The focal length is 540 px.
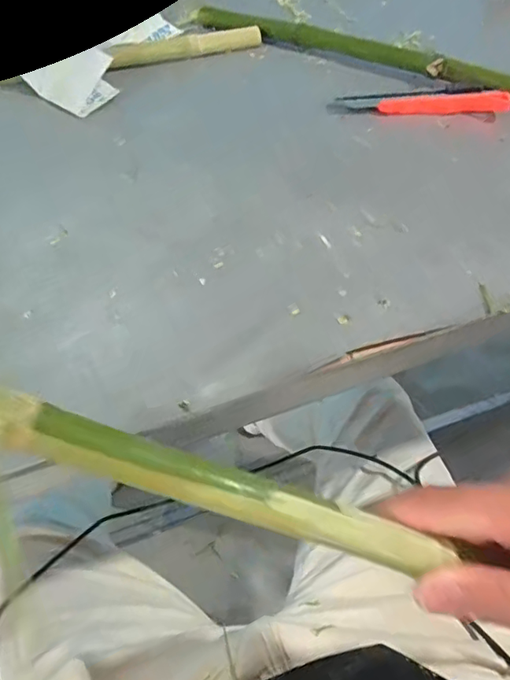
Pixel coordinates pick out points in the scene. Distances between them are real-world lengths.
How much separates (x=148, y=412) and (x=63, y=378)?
0.186ft

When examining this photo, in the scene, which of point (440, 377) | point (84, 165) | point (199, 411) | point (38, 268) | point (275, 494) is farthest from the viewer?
point (440, 377)

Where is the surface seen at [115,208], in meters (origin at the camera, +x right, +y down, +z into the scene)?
(-0.106, -0.099, 0.406)

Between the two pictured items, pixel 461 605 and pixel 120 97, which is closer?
pixel 461 605

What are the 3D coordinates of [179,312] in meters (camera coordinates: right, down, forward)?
(-0.047, -0.018, 0.338)

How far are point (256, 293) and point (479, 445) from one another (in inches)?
39.16

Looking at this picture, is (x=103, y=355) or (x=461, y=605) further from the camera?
(x=103, y=355)

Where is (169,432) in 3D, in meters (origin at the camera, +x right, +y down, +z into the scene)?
(-0.044, 0.048, 0.278)

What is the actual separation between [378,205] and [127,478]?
0.936ft

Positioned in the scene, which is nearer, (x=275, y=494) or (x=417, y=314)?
(x=275, y=494)

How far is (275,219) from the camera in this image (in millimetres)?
388

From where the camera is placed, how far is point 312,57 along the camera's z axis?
0.56m

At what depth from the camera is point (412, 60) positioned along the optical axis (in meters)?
0.51

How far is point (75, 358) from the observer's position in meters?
0.31

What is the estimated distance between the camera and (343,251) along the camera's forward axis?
36.4cm

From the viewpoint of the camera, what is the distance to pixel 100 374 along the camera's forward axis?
30.7cm

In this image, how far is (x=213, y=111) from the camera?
503 millimetres

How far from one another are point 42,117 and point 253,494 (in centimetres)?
44.4

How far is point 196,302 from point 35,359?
0.10 meters

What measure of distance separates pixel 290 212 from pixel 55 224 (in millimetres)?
174

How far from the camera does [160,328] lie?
1.083 ft

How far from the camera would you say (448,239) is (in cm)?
36.9

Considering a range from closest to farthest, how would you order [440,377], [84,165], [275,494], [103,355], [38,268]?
[275,494] → [103,355] → [38,268] → [84,165] → [440,377]
